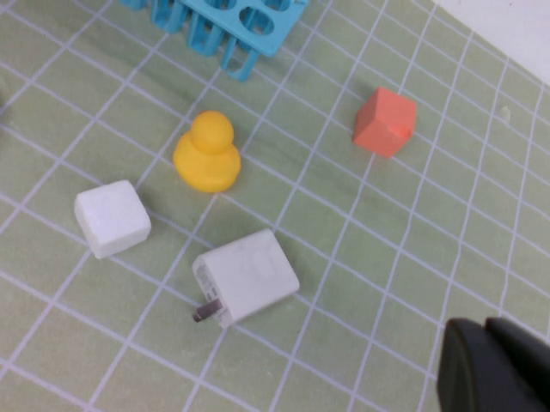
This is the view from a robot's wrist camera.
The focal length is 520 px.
(1) distance from the green gridded counter @ <360, 258> to the surface at <267, 15>? (in cm) Leave out the unit.
Solution: 19.4
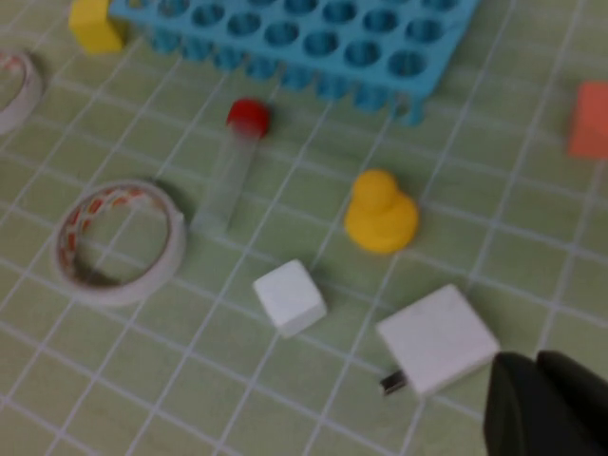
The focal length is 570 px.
(2) distance from the white charger plug @ <437, 338> to the surface at <263, 213>? (in cm) Leave out the unit.
Solution: 15.5
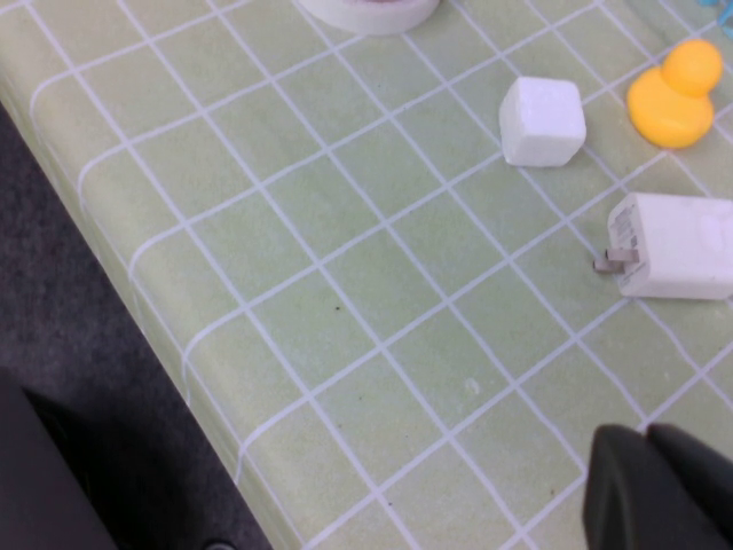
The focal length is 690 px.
(3) distance from the yellow duck @ <676, 94> to the white cube @ <544, 120>? (in cm) Leave out the unit.
Solution: 8.2
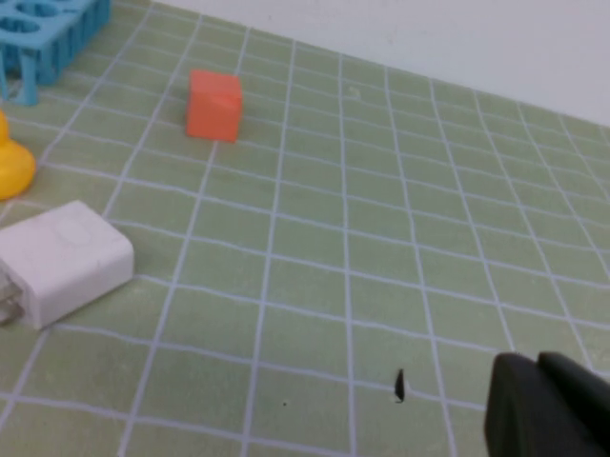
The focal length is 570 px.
(4) distance from the surface at <212, 354> to the rack @ <47, 32>? (in cm) Leave out the unit.
Solution: 24.6
